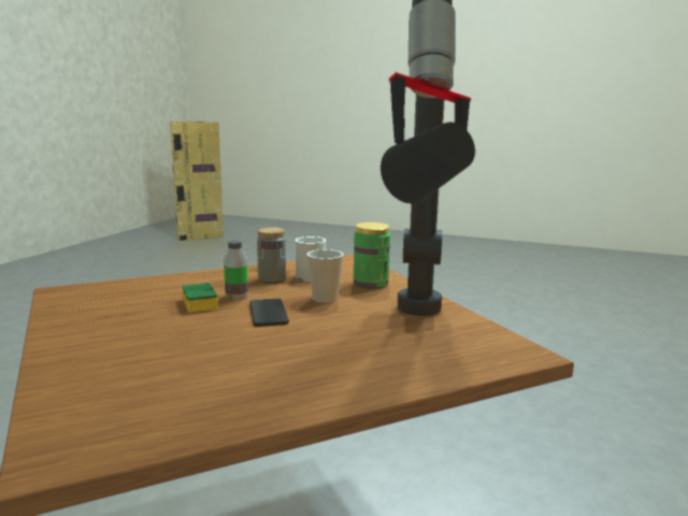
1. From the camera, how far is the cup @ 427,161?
The cup @ 427,161 has a depth from the camera of 0.67 m.
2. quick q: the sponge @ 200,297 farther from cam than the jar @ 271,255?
nope
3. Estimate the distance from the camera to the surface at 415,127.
The camera depth at the surface at 415,127 is 1.07 m.
